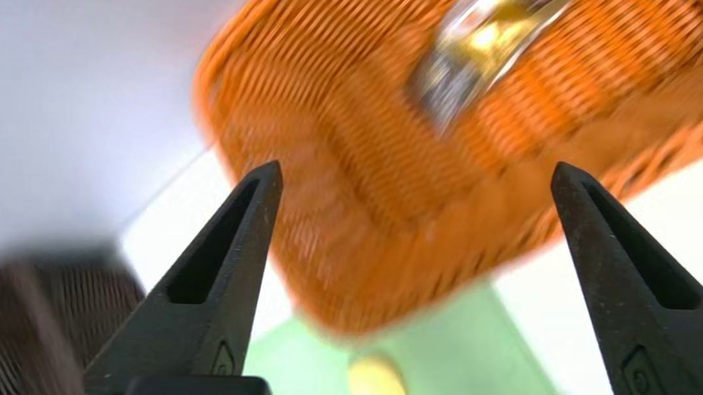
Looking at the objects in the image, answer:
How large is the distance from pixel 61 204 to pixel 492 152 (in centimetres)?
34.1

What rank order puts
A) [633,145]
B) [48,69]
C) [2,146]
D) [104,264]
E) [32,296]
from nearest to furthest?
[633,145], [48,69], [2,146], [32,296], [104,264]

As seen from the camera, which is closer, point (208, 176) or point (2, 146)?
point (2, 146)

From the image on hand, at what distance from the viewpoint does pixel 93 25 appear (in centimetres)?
22.4

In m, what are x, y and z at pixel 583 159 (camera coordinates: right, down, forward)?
(0.113, -0.018, 0.197)

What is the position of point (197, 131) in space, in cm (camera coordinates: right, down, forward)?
(-12.9, -5.5, 36.2)

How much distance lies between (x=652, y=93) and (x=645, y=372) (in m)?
0.199

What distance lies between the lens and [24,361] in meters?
0.366

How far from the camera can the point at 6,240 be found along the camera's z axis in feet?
1.199

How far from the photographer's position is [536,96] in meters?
0.249

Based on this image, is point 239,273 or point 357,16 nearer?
point 239,273

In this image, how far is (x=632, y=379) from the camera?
74 mm

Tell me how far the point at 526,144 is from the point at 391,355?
180 millimetres

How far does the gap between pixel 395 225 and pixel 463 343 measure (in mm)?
94

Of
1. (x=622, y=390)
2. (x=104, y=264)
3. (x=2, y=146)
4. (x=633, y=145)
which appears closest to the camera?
(x=622, y=390)

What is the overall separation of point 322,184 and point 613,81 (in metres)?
0.190

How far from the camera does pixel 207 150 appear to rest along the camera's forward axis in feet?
1.300

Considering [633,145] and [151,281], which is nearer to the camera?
[633,145]

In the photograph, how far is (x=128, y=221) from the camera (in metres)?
0.443

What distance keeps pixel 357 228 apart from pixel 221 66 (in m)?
0.138

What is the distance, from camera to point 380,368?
0.314m

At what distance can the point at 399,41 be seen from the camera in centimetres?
29.3

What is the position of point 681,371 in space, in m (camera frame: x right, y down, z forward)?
(0.050, 0.027, 0.061)
